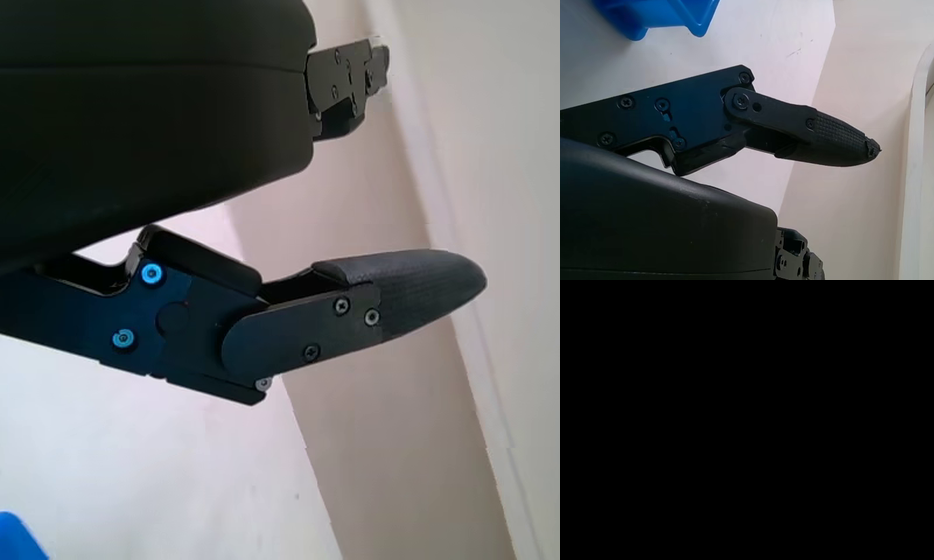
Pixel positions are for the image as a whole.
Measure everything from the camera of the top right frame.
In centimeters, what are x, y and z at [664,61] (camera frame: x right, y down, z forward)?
(-7.8, -7.4, 25.4)

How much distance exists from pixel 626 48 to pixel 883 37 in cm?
77.5

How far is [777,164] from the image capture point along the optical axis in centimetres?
48.5

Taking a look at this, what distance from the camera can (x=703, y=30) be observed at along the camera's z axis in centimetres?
19.7

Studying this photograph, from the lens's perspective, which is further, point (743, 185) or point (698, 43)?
point (743, 185)

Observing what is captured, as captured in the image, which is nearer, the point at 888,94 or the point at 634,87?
the point at 634,87

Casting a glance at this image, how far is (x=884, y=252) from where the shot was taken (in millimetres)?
543

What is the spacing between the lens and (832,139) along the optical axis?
0.308 ft

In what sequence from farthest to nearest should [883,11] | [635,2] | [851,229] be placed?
[883,11], [851,229], [635,2]

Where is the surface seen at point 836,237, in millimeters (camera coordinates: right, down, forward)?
(200, 220, 584)

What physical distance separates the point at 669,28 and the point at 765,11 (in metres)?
0.195

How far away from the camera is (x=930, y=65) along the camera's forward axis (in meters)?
0.578

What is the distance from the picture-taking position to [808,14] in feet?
1.768

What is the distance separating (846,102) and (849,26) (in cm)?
28.2

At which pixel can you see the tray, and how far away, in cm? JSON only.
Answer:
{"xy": [653, 2], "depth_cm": 17.9}

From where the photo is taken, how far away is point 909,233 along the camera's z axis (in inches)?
18.06

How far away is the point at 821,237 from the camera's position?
0.595 m
